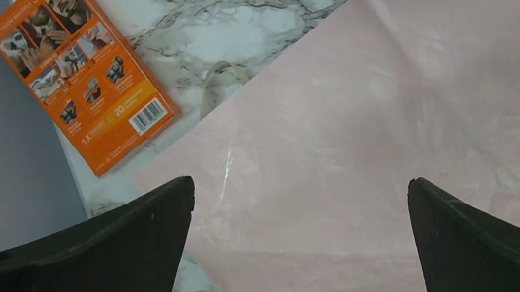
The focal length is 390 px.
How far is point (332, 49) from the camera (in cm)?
35.5
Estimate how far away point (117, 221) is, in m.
0.098
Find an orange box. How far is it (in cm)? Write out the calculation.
Location: (60, 41)
Endpoints: (38, 100), (122, 36)
Apparent size = √((122 - 38)² + (100 - 36)²) = 106 px
Actual size ≈ 10.2 cm
Depth = focal length · actual size / apparent size = 390 · 10.2 / 106 = 37.5 cm
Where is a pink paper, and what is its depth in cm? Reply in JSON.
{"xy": [471, 73], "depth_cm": 35.1}
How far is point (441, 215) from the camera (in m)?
0.112
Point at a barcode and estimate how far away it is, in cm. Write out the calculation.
Location: (153, 112)
Endpoints: (134, 128), (162, 104)
Apparent size = √((162 - 134)² + (128 - 104)²) = 37 px
Actual size ≈ 3.5 cm
Depth = focal length · actual size / apparent size = 390 · 3.5 / 37 = 36.9 cm
